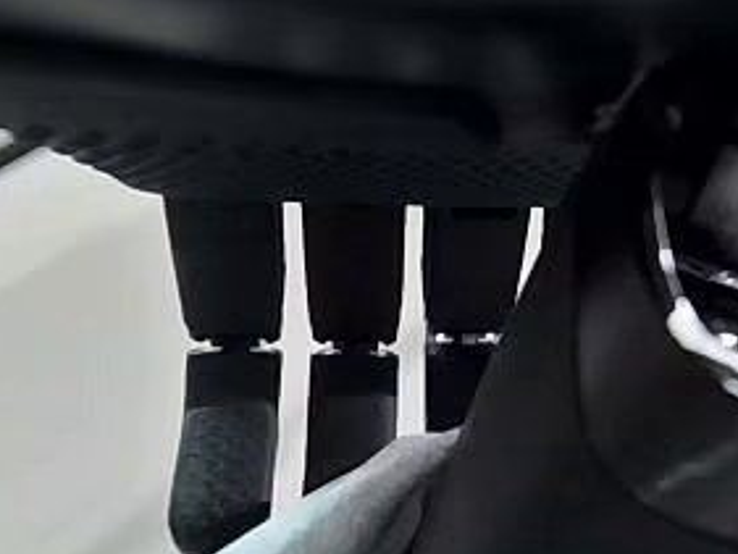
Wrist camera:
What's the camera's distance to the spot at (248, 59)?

2.6 inches

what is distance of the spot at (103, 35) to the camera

2.5 inches

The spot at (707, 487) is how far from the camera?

2.2 inches

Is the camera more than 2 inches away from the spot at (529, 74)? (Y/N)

Y

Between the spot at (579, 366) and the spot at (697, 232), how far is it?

0.6 inches

